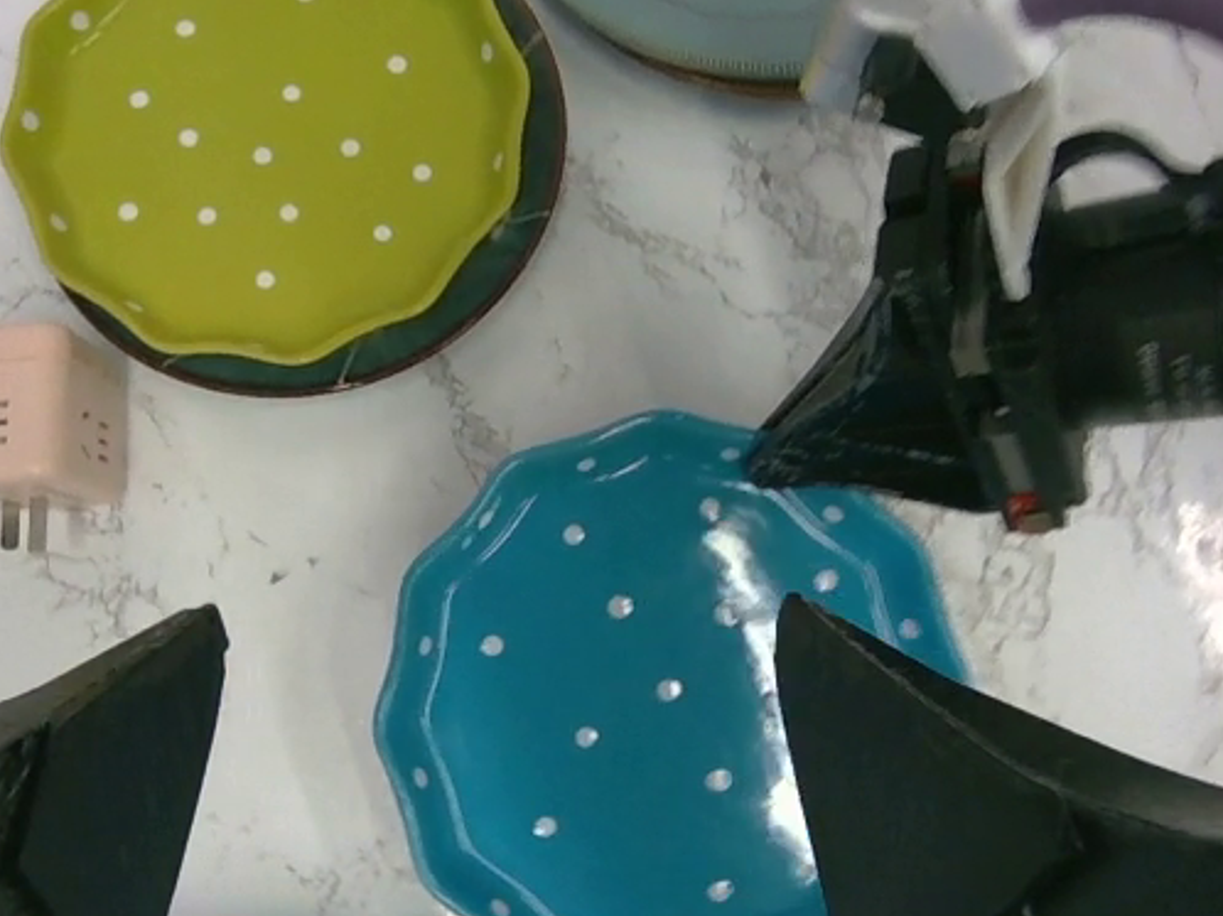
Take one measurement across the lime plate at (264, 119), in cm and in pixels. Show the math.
True span ≈ 19.2 cm
Edge pixels: (3, 138), (519, 138)
Apparent span = 519 - 3 = 516 px
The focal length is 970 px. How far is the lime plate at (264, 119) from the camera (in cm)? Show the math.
Distance = focal length * true span / apparent span = 970 * 19.2 / 516 = 36.1 cm
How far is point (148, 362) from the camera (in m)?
0.36
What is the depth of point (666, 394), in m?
0.38
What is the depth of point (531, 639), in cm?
33.6
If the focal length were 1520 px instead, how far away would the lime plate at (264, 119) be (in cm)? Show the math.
Distance = focal length * true span / apparent span = 1520 * 19.2 / 516 = 56.6 cm
